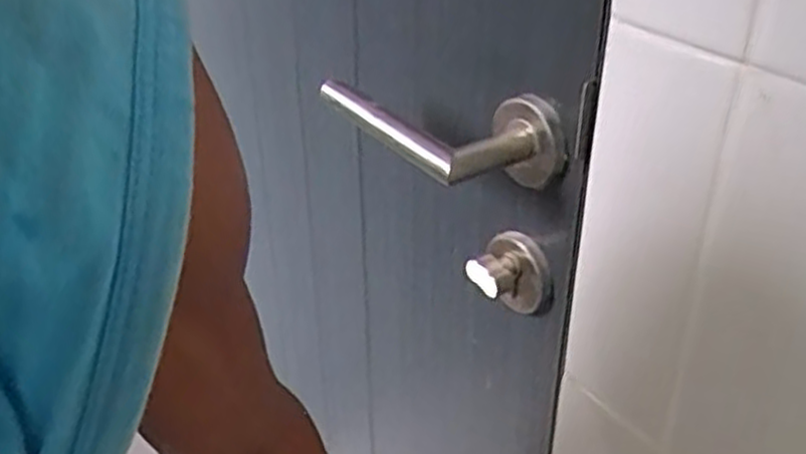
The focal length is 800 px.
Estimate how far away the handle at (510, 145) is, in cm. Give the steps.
Opposite edges: (320, 95), (557, 113)
Actual size: about 14.1 cm
Size in pixels = sqrt((557 - 320)^2 + (113 - 95)^2) = 238 px
Depth = focal length * actual size / size in pixels = 800 * 14.1 / 238 = 47.4 cm
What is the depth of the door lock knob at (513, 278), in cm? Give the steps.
Opposite edges: (487, 243), (547, 302)
Actual size: about 5.3 cm
Size in pixels = sqrt((547 - 487)^2 + (302 - 243)^2) = 84 px
Depth = focal length * actual size / size in pixels = 800 * 5.3 / 84 = 50.5 cm
